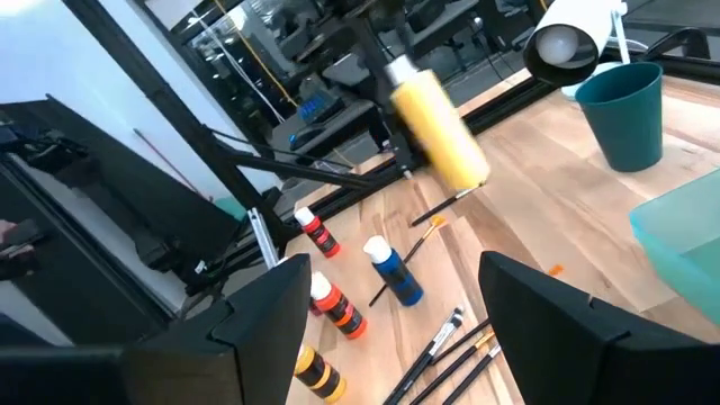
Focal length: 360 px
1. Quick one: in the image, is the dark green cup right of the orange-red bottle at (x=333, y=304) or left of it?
right
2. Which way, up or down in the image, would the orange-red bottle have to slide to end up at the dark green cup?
up
